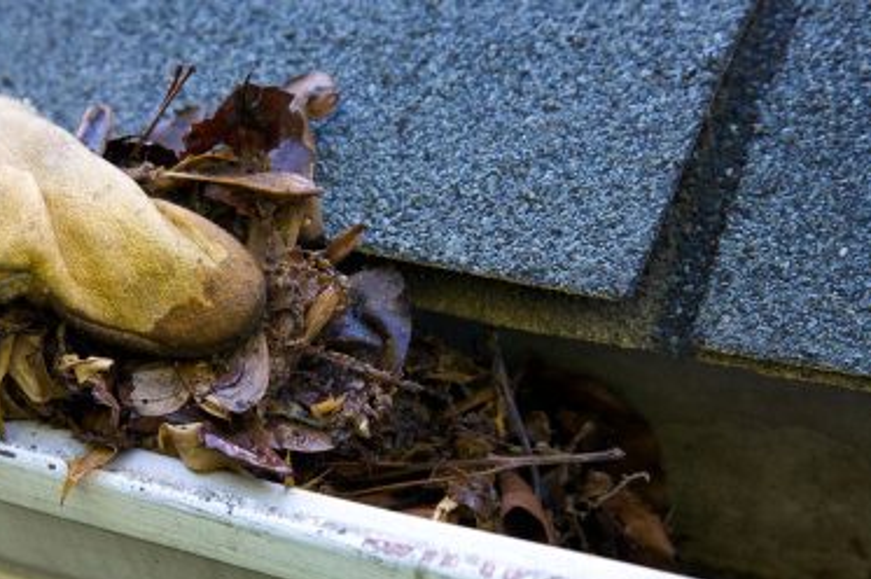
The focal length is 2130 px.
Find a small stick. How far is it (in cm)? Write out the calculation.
Location: (500, 461)
Edges: (332, 465), (624, 456)
Span in pixels = √((624 - 332)² + (465 - 456)²) = 292 px
Actual span ≈ 13.1 cm
Depth = focal length · actual span / span in pixels = 2130 · 13.1 / 292 = 95.6 cm
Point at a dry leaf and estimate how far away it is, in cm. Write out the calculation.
Location: (258, 183)
Edges: (162, 173), (321, 190)
Span in pixels = √((321 - 162)² + (190 - 173)²) = 160 px
Actual span ≈ 7.2 cm
Depth = focal length · actual span / span in pixels = 2130 · 7.2 / 160 = 95.8 cm
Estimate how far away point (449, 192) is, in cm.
98.3
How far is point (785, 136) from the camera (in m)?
0.943
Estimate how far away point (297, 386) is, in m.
0.949
